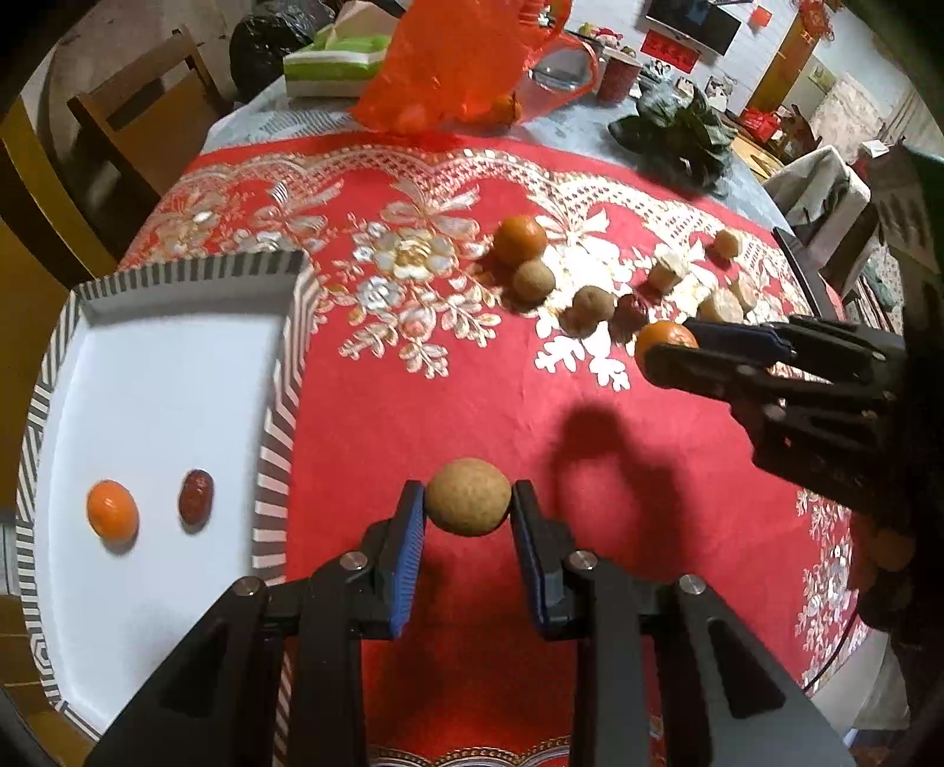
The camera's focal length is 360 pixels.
Query: On the image's horizontal axis, does the round tan longan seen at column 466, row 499 fall left or right of the dark brown fruit seen at column 194, row 501?
1. left 2. right
Result: 2. right
Query: Measured against the round tan longan, does the white tray seen at column 171, row 369 sit left or right in the frame?
1. right 2. left
Result: 2. left
Query: Is the width of the round tan longan over 6 centimetres?
1. No 2. Yes
Result: 1. No
Query: With respect to the camera, is the round tan longan moved farther or closer when it's brought to the white tray seen at column 171, row 369?
1. farther 2. closer
Result: 1. farther
Query: For moving the round tan longan to the white tray seen at column 171, row 369, state the direction in the image: up or down.
1. up 2. down
Result: 1. up
Query: Where is the dark brown fruit seen at column 194, row 501 vertically in the frame compared to the white tray seen at column 171, row 369, up or down?
1. up 2. down
Result: 2. down
